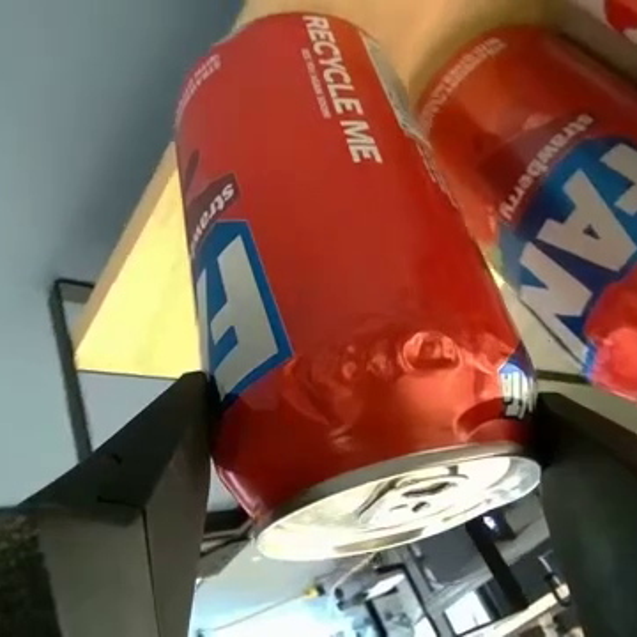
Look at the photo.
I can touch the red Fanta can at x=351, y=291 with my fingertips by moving 1 centimeter left, 3 centimeters up and 0 centimeters back.
